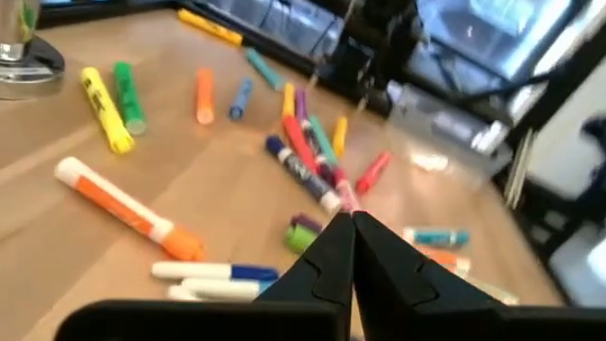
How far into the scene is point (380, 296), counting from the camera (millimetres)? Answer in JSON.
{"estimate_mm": 72}
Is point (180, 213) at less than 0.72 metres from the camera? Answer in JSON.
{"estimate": true}
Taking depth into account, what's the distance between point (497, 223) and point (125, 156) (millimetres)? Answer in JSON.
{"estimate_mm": 580}
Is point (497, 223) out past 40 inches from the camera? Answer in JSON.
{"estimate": false}
